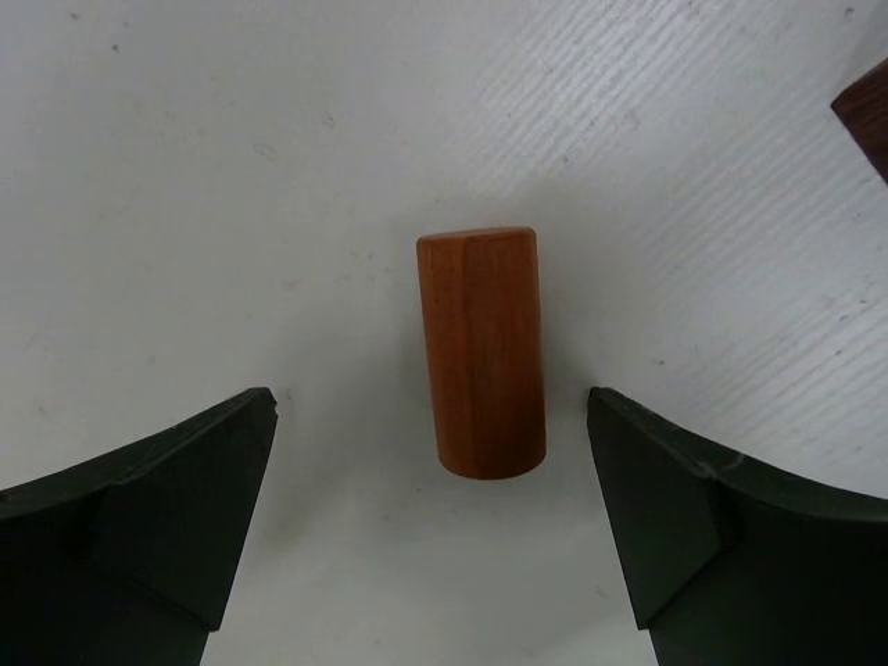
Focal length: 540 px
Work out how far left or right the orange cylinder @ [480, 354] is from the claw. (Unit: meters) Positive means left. -0.013
